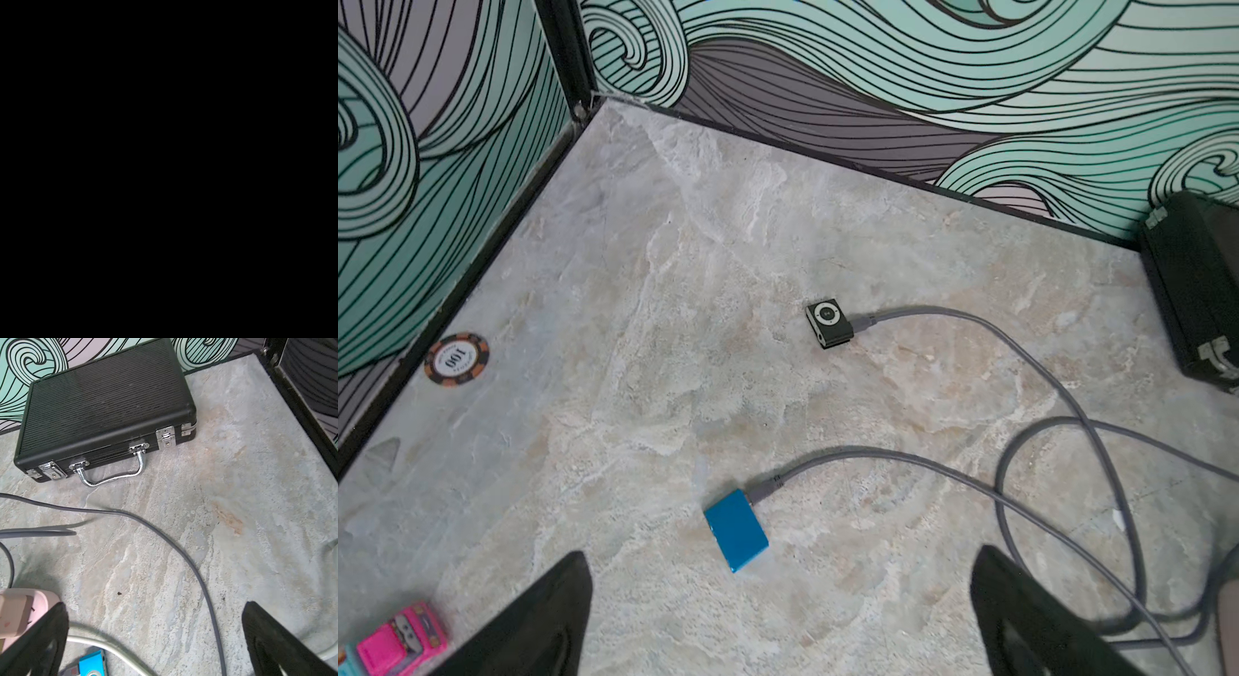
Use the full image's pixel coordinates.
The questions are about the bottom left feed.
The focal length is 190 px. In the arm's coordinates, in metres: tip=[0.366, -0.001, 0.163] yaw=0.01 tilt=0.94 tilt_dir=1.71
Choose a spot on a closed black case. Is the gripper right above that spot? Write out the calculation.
Closed black case: at (106, 405)
Going straight down, the gripper lands at: (173, 609)
Gap right in the image ≈ -0.095 m
Gap up in the image ≈ 0.284 m
Image right, in the arm's axes = (cos(yaw), sin(yaw)) = (cos(0.01), sin(0.01)) = (1.000, 0.010)
Image up, in the arm's axes = (-sin(yaw), cos(yaw)) = (-0.010, 1.000)
Move = gap right * image right + gap up * image up = -0.095 * (1.000, 0.010) + 0.284 * (-0.010, 1.000) = (-0.098, 0.283) m
Target = tip + move = (0.366, -0.001) + (-0.098, 0.283) = (0.268, 0.282) m
Length of the move = sqrt((-0.098)^2 + 0.283^2) = 0.299 m
Lined up (within 0.02 m)? 0.299 >= 0.02, so no
